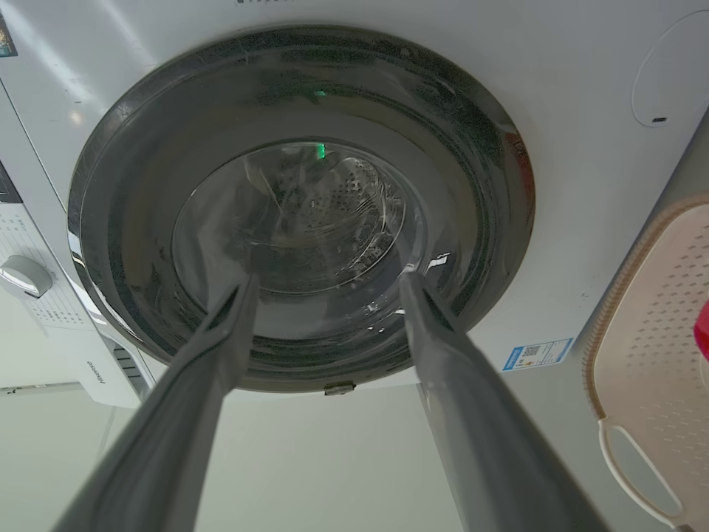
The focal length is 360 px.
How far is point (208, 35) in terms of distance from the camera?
283 mm

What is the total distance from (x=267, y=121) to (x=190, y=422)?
10.91 inches

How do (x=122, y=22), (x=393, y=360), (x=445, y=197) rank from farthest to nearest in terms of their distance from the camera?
1. (x=393, y=360)
2. (x=445, y=197)
3. (x=122, y=22)

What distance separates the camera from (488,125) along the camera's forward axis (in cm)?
34.6

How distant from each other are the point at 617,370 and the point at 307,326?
40.3cm

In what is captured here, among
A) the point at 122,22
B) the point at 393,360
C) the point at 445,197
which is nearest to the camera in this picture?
the point at 122,22

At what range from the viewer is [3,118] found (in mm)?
305

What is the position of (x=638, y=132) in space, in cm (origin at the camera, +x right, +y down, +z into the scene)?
(31.7, -15.0, 42.4)

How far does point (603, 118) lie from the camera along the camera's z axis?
0.404m

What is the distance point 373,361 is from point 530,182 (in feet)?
1.041

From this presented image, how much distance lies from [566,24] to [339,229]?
306 millimetres

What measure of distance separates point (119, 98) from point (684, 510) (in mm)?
673

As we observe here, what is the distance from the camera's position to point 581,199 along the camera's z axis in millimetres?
464

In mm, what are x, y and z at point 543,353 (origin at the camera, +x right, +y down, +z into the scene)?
(324, 150, 654)

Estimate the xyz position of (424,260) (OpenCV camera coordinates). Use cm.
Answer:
(8.6, -0.7, 46.6)

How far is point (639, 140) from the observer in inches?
16.95

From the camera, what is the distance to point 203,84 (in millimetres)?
268

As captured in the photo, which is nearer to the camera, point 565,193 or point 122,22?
point 122,22

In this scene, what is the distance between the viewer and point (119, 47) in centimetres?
27.9

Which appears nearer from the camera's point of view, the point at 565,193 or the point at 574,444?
the point at 565,193

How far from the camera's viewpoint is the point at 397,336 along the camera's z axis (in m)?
0.533

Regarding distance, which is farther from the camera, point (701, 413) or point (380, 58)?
point (701, 413)

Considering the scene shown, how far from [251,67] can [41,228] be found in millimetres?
304
